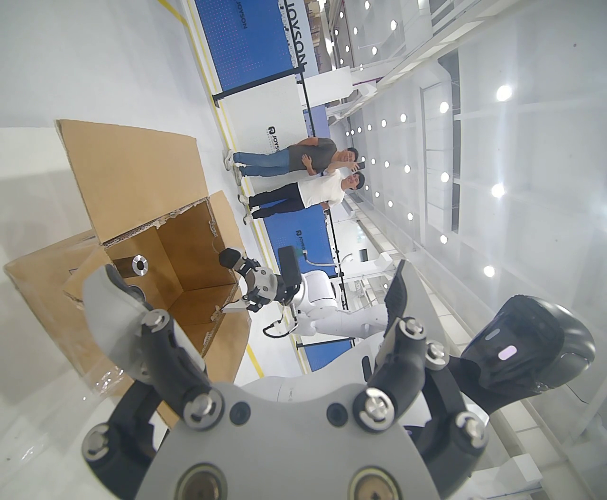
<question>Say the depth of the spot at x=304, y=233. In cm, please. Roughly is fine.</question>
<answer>Roughly 338 cm from the viewpoint.</answer>
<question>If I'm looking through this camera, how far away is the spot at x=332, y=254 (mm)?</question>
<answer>Looks like 3528 mm.</answer>
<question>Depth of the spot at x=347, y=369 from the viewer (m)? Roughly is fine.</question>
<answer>Roughly 0.58 m from the viewpoint.</answer>
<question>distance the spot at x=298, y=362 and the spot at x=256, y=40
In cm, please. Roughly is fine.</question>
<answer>Estimated: 478 cm.</answer>
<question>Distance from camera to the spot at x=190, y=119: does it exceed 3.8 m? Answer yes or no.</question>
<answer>no</answer>
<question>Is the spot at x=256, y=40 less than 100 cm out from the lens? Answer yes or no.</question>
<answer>no</answer>
